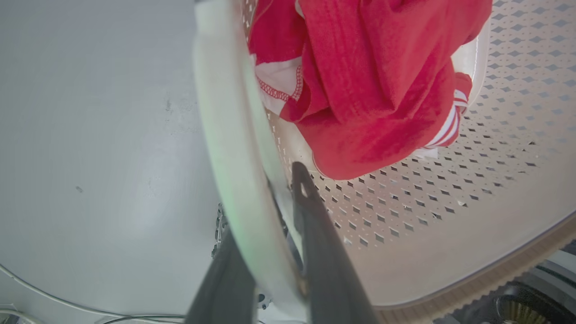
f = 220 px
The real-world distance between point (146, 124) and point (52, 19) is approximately 23.8 centimeters.
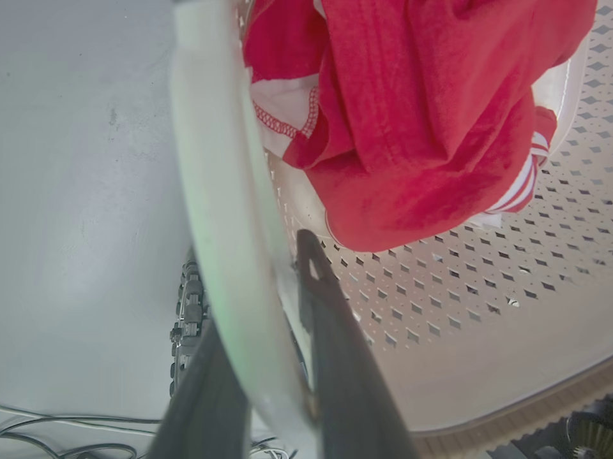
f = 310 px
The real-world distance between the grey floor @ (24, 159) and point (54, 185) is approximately 4.6 centimeters.
